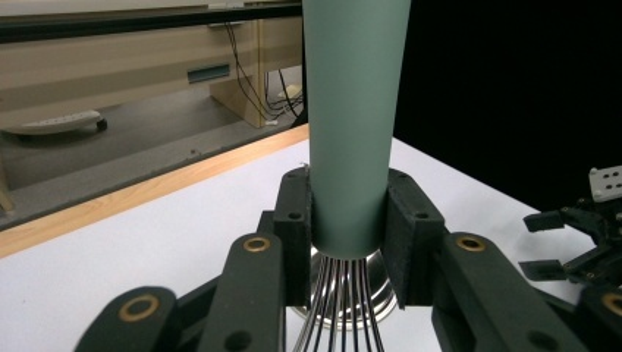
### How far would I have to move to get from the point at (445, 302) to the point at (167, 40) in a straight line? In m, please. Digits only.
1.514

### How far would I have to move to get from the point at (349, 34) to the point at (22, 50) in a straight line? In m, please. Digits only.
1.447

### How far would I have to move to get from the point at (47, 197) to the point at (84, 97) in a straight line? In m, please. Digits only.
0.459

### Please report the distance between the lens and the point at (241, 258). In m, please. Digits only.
0.066

